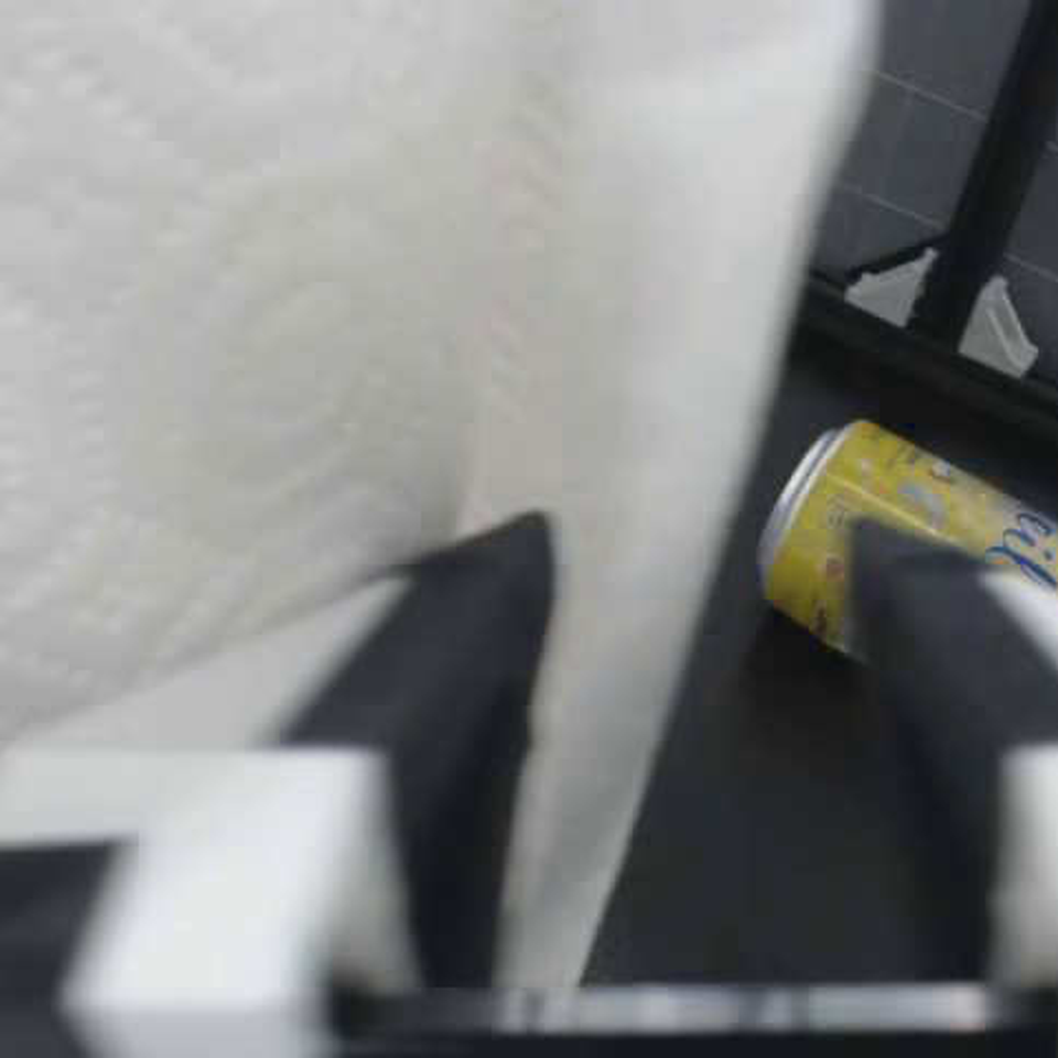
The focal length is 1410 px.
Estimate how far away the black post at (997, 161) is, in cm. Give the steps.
Physical size ≈ 2.3 cm
Opposite edges: (976, 153), (1031, 175)
Size in pixels = sqrt((1031 - 976)^2 + (175 - 153)^2) = 59 px
Depth = focal length * physical size / size in pixels = 1410 * 2.3 / 59 = 55.0 cm
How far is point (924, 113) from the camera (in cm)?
54.2
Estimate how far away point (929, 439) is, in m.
0.549
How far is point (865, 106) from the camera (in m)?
0.551
